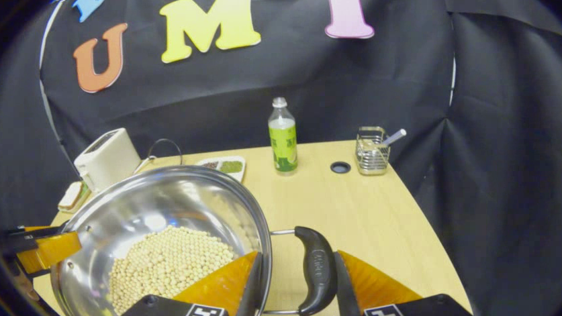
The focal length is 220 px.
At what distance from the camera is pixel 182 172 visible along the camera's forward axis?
226mm

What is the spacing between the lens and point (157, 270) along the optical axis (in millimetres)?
170

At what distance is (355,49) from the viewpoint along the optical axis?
2.039 feet

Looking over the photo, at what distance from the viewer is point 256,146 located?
0.818 m

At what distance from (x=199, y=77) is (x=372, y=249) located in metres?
0.764

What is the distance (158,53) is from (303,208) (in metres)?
0.768

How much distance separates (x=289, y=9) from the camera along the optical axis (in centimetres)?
56.1

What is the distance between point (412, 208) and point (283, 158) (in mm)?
331

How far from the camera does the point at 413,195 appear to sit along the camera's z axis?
950 millimetres

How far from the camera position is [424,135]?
765 mm

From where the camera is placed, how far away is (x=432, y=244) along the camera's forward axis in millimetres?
299

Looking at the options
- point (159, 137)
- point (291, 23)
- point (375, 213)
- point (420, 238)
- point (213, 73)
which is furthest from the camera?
point (159, 137)

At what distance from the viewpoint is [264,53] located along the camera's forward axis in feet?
2.125

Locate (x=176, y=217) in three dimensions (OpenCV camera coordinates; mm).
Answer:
(-128, 79, 230)

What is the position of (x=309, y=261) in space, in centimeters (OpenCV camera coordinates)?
(1.6, 7.1, 11.6)

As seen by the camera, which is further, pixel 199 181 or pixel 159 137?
pixel 159 137

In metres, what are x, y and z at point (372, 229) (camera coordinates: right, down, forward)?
(0.175, 0.155, 0.364)

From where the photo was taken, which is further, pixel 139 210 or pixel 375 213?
pixel 375 213

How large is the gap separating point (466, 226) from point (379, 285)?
0.887 meters

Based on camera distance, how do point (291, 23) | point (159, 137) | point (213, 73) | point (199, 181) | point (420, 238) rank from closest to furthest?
point (199, 181) < point (420, 238) < point (291, 23) < point (213, 73) < point (159, 137)

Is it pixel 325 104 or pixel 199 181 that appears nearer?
pixel 199 181

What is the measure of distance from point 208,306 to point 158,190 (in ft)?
0.675

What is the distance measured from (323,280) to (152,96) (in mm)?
844
